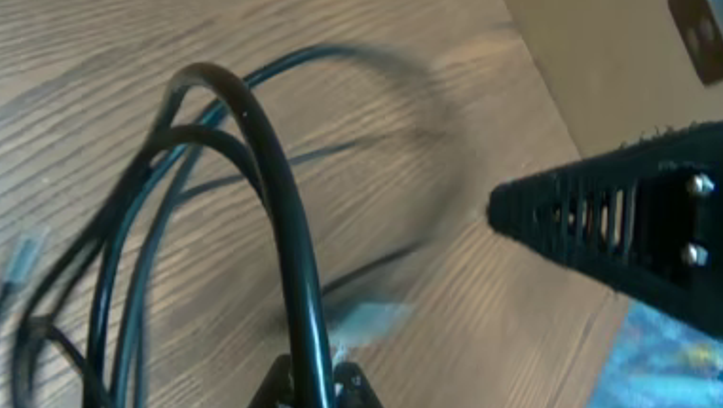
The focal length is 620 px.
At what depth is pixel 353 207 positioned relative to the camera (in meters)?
0.544

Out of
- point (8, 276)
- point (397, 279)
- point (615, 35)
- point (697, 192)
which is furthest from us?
point (615, 35)

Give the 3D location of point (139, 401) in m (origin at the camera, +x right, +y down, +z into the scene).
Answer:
(-0.134, 0.119, 0.370)

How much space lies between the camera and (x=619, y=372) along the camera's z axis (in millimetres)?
1053

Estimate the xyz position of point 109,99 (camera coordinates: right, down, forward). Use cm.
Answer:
(-17.0, -7.0, 40.2)

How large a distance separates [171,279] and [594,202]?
0.936 ft

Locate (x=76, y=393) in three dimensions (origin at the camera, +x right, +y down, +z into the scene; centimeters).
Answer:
(-16.2, 10.8, 34.6)

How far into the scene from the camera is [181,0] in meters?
0.463

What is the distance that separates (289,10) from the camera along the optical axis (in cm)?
54.7

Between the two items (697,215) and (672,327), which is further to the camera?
(672,327)

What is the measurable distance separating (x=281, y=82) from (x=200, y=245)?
16.7 centimetres

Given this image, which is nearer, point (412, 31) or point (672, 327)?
point (412, 31)

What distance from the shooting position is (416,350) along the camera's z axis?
556 millimetres

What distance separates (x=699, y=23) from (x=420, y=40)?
468mm

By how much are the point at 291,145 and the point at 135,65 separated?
0.142 metres

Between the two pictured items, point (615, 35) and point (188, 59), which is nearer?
point (188, 59)

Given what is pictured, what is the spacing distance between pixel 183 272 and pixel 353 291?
0.159 meters

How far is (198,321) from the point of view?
1.349 ft

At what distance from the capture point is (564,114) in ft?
2.912

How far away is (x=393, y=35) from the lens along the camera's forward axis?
65.1 centimetres

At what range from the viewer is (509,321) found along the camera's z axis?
671 millimetres

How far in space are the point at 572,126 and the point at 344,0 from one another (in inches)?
17.06

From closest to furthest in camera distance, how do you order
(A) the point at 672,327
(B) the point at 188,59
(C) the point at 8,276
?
(C) the point at 8,276
(B) the point at 188,59
(A) the point at 672,327
